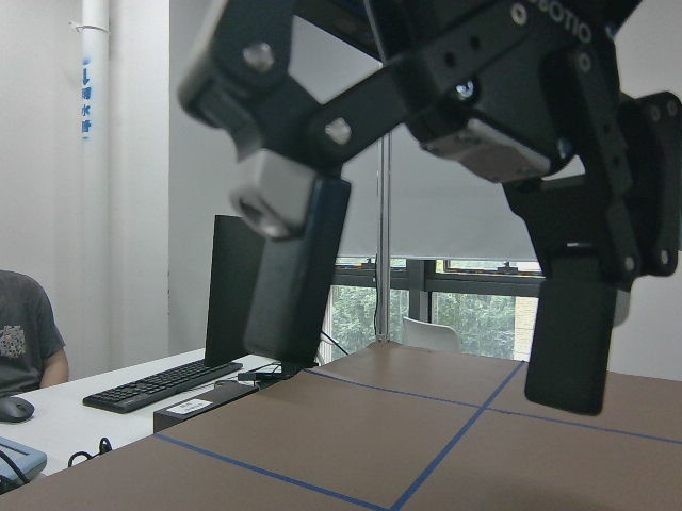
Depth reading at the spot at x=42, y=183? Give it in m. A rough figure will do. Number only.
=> 2.50
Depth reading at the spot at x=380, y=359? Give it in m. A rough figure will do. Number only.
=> 1.23
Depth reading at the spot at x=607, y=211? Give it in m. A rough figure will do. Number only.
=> 0.14
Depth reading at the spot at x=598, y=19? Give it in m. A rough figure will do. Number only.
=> 0.14
